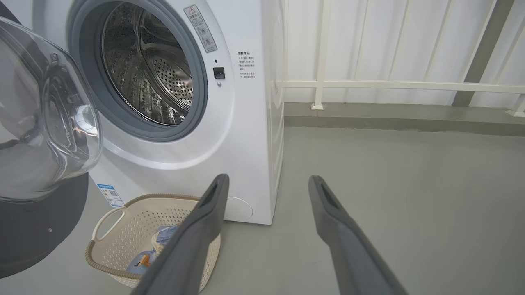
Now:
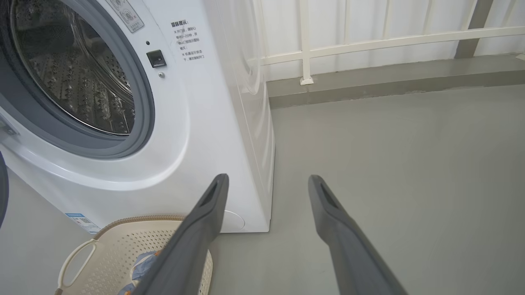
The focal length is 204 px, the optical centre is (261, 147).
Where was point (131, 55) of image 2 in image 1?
[201, 66]
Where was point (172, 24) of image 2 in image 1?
[238, 53]
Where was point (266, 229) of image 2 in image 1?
[270, 223]
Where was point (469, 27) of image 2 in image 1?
[465, 80]
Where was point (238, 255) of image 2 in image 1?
[242, 241]
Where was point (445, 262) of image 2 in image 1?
[416, 270]
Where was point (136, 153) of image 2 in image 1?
[178, 140]
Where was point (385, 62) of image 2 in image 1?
[389, 100]
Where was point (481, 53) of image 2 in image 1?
[476, 104]
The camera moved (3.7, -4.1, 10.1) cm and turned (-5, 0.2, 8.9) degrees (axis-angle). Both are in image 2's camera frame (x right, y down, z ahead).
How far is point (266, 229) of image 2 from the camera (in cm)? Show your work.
Match in image 1: (270, 223)
Lens distortion: small
With the camera's turn undone = (270, 223) rotated by (5, -0.2, -8.9) degrees = (279, 201)
Disparity in y = 201 - 229 = -28 px
Pixels from centre = 201 - 147 = 54 px
Depth = (focal length · move down - pixels from centre · move ahead) / disparity = (204 · (-4.1) - 54 · 10.1) / (-28) = (-836.4 - 545.4) / (-28) = -1381.8 / (-28) = 49.4 cm
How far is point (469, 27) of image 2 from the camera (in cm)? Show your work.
Match in image 1: (465, 80)
Lens distortion: too large to triangulate
Depth by eye ≈ 86.8 cm
